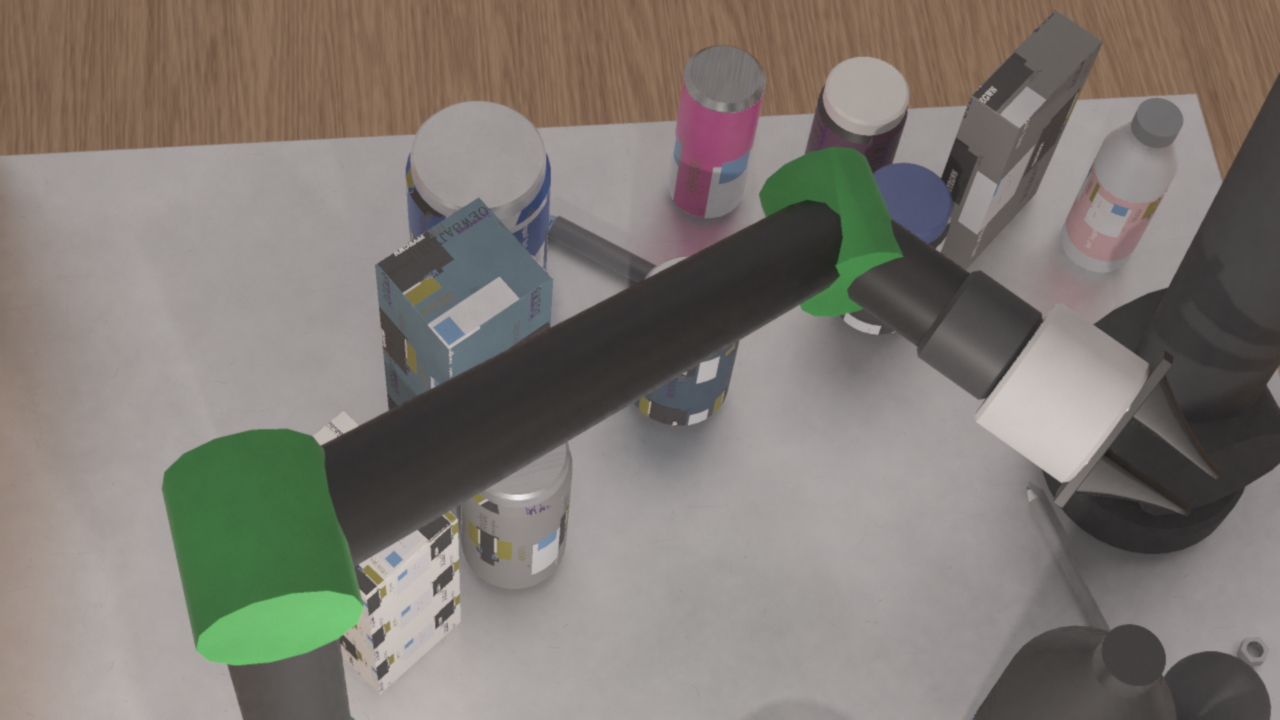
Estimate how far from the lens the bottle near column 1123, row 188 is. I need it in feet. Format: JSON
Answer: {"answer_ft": 4}
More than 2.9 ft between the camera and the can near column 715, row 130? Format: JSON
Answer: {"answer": true}
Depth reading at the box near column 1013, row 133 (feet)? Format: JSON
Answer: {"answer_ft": 4}
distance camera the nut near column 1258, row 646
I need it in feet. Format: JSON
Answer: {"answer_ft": 4}
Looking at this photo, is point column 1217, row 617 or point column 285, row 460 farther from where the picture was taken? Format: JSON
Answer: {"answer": "point column 1217, row 617"}
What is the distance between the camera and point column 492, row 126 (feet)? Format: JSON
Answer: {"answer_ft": 4}
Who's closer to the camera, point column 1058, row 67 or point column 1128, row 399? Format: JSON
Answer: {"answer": "point column 1128, row 399"}
